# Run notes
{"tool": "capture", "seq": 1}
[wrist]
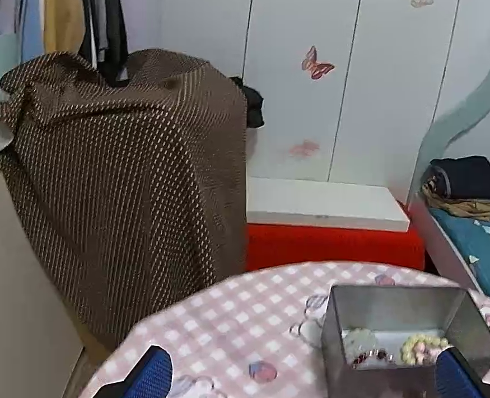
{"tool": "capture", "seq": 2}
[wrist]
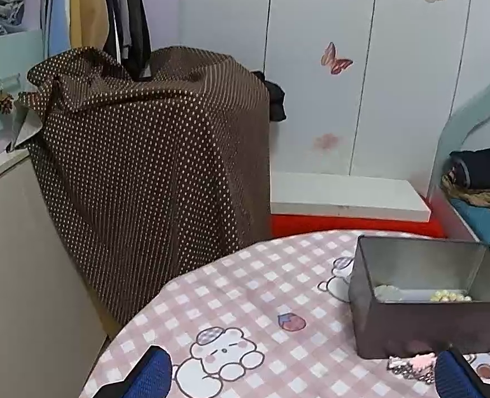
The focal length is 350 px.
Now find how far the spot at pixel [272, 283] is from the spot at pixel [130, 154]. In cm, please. ~48.0 centimeters
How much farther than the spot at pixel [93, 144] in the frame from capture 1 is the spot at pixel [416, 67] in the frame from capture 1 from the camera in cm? I'd say 53.5 centimeters.
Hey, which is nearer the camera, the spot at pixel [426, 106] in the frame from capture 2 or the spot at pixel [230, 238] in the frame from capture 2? The spot at pixel [230, 238] in the frame from capture 2 is nearer the lens.
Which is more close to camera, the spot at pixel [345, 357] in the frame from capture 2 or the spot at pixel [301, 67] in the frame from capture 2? The spot at pixel [345, 357] in the frame from capture 2 is nearer.
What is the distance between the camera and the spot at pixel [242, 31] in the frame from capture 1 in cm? The camera is 120.0 centimeters from the spot at pixel [242, 31] in the frame from capture 1.
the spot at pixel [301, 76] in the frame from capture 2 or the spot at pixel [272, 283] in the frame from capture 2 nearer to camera That's the spot at pixel [272, 283] in the frame from capture 2.
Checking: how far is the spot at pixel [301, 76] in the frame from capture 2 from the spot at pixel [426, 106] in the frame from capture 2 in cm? Around 52.5 centimeters.
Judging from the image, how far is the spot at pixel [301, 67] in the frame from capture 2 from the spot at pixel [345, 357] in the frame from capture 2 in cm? That's roughly 122.2 centimeters.
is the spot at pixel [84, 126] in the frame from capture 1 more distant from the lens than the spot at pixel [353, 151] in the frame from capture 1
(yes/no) No.
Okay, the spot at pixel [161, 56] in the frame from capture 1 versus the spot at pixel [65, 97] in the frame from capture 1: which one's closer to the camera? The spot at pixel [65, 97] in the frame from capture 1, I think.
